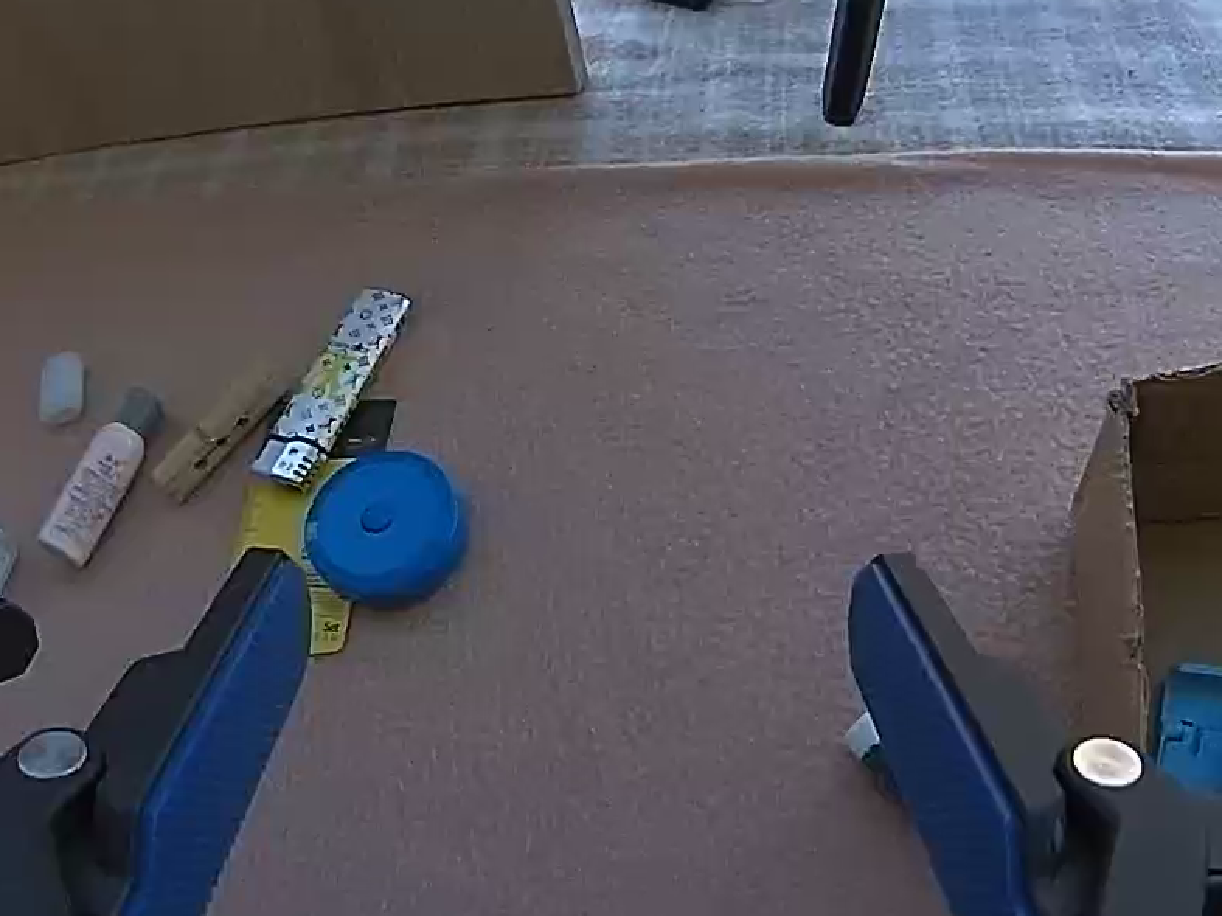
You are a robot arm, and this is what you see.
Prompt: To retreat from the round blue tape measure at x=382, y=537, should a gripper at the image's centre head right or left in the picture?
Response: Right

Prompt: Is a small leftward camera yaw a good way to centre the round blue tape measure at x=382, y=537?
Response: Yes

